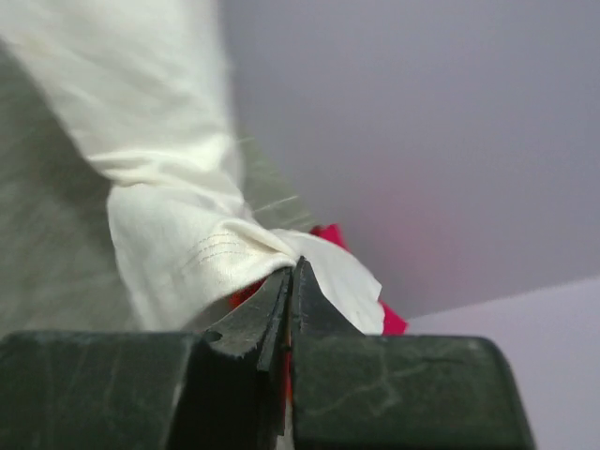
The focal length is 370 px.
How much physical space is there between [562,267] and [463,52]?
363 millimetres

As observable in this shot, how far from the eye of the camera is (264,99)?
2.349 feet

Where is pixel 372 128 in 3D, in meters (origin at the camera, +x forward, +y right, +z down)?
(0.627, 0.111, -0.160)

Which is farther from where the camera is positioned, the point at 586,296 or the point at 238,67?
the point at 238,67

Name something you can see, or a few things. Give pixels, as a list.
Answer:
- hem (216, 244)

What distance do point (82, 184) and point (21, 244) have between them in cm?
10.9

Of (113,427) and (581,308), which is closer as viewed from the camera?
(113,427)

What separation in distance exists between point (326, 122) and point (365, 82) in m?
0.107

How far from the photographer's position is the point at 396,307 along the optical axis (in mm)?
824

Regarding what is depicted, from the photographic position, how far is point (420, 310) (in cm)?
78.8

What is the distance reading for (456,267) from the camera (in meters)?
0.682

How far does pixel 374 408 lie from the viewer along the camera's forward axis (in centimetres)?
3.0

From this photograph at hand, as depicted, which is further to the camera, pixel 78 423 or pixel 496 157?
pixel 496 157

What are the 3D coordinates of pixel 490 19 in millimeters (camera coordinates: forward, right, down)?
(458, 230, -256)

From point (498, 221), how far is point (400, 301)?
0.967 ft

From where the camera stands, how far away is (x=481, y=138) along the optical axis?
539 mm

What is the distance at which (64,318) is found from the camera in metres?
0.444

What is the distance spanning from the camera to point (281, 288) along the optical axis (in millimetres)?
110
